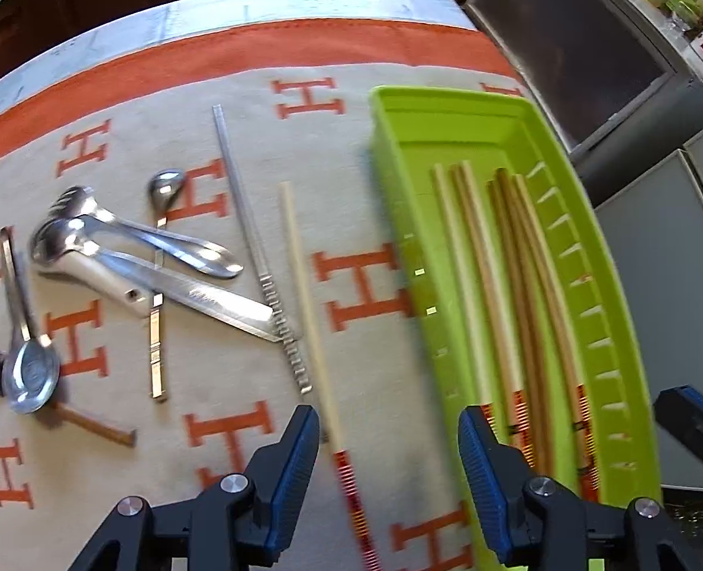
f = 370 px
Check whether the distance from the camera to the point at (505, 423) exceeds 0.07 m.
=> Yes.
